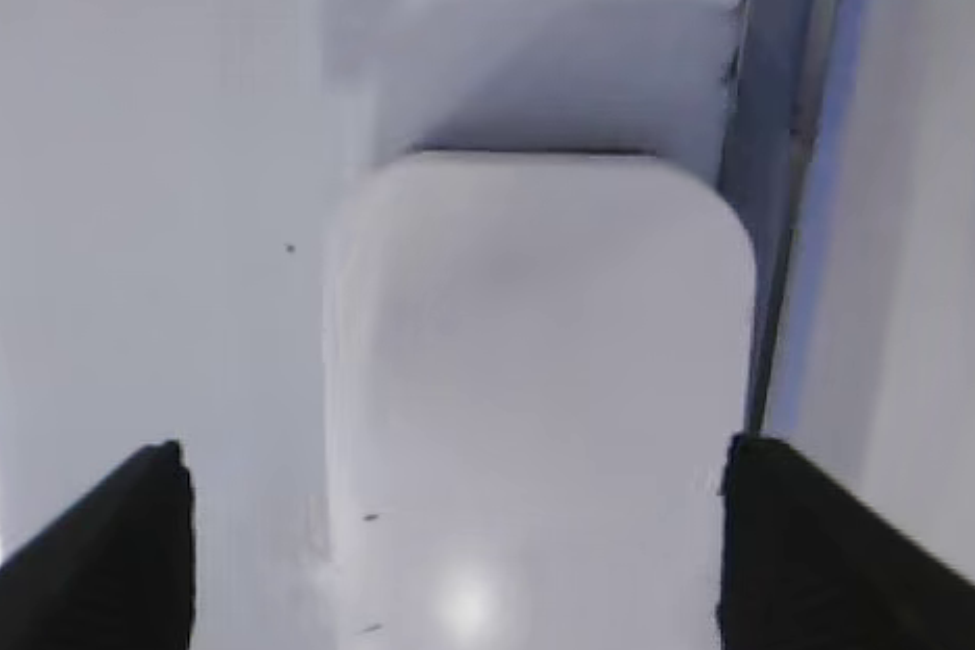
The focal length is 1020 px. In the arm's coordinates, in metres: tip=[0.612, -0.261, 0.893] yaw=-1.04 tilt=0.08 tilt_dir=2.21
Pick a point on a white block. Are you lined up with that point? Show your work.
White block: pixel (536, 476)
Where the gripper would land: (467, 357)
Error right in the image ≈ 0.011 m
Error up in the image ≈ -0.020 m
Image right, in the arm's axes = (cos(yaw), sin(yaw)) = (cos(-1.04), sin(-1.04)) = (0.506, -0.862)
Image up, in the arm's axes = (-sin(yaw), cos(yaw)) = (0.862, 0.506)
Move = error right * image right + error up * image up = 0.011 * (0.506, -0.862) + (-0.020) * (0.862, 0.506) = (-0.012, -0.020) m
Target = tip + move = (0.612, -0.261) + (-0.012, -0.020) = (0.600, -0.281) m
Distance to move = sqrt((-0.012)^2 + (-0.020)^2) = 0.023 m
Lined up (within 0.02 m)? 0.023 >= 0.02, so no
